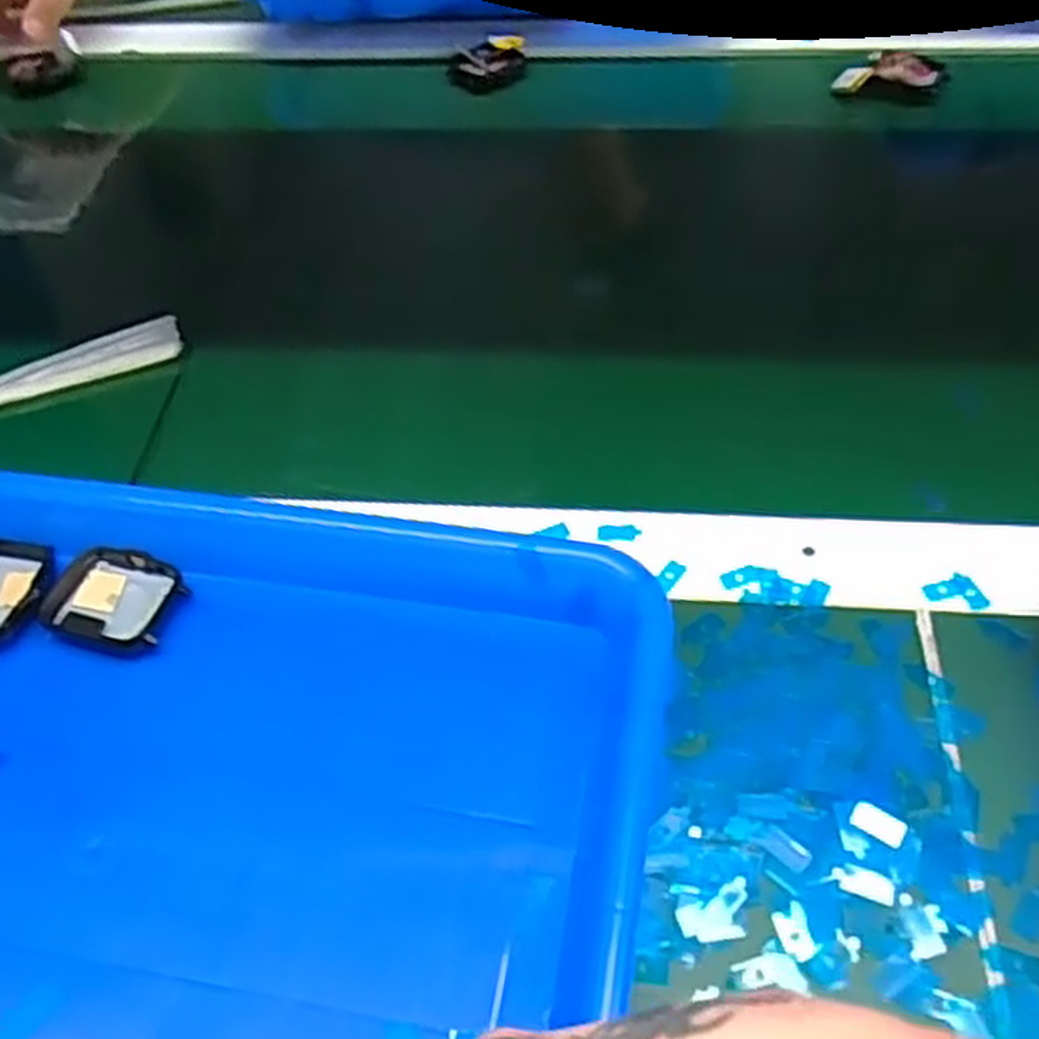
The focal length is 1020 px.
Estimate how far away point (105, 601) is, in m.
0.364
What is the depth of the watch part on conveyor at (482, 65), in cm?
64.7
